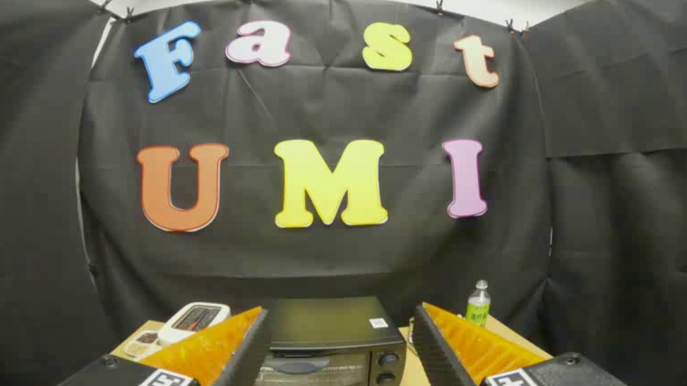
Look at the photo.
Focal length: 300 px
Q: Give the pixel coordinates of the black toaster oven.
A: (329, 346)
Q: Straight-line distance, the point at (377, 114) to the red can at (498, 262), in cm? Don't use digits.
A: Not in frame.
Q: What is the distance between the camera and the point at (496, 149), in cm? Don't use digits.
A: Ninety-seven centimetres.
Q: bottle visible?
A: Yes.
